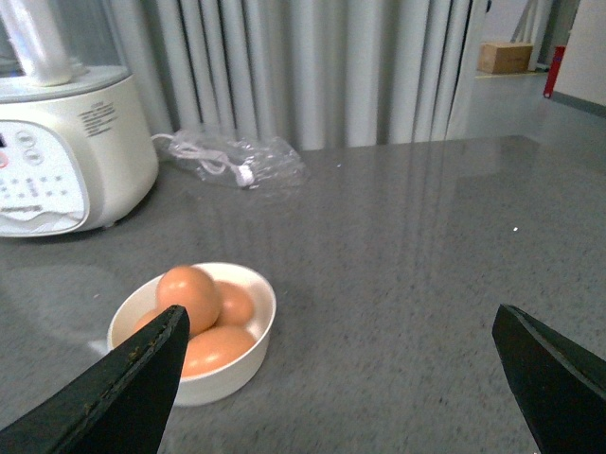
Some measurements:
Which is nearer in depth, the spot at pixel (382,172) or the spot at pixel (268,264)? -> For the spot at pixel (382,172) versus the spot at pixel (268,264), closer to the camera is the spot at pixel (268,264).
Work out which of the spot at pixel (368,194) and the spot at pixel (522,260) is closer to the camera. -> From the camera's viewpoint, the closer of the spot at pixel (368,194) and the spot at pixel (522,260) is the spot at pixel (522,260).
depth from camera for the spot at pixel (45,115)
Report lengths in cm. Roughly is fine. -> The estimated depth of the spot at pixel (45,115) from the camera is 37 cm.
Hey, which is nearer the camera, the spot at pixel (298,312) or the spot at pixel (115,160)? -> Weighing the spot at pixel (298,312) against the spot at pixel (115,160) for camera distance, the nearer is the spot at pixel (298,312).
